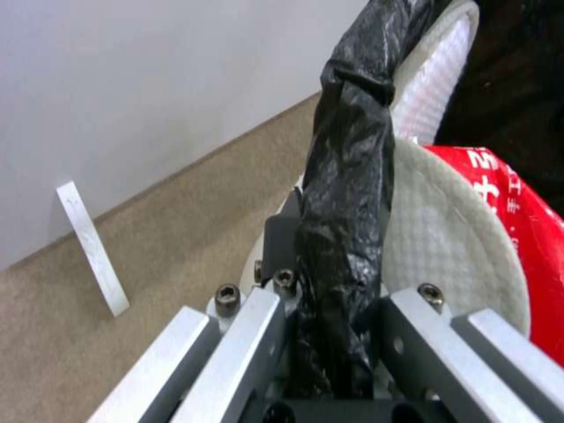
Q: How far is the surface at (123, 68) from me, looking through this camera in cm?
A: 39.8cm
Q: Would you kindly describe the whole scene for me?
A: A gripper with silver and black jaws is at the bottom of the view, with a crinkled strip of black plastic between them. Behind it are off-white, textured rounded items and a shiny red package with white lettering. To the left, a thin white strip lies on a brownish surface beside a plain pale wall or panel.
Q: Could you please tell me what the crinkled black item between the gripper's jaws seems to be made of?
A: Thin, shiny plastic
Q: What's the camera's distance to the spot seen at (343, 205) in cm?
A: 9.7cm
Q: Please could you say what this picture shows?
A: It shows a close view from a gripper with crinkled black plastic between its jaws, above pale textured items, a red package and a brownish surface.
Q: depth check: the surface at (271, 153) vs the surface at (34, 307), which is farther
A: The surface at (271, 153)
